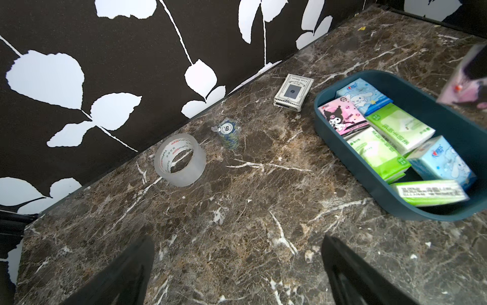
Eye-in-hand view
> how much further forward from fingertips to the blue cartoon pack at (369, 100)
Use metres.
0.243 m
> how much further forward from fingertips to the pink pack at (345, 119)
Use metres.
0.221 m
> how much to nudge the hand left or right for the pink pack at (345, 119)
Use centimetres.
18.4 cm to the right
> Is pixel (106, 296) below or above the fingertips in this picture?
Below
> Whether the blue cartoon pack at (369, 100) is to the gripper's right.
Yes
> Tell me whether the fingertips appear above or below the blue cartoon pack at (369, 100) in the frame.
Below
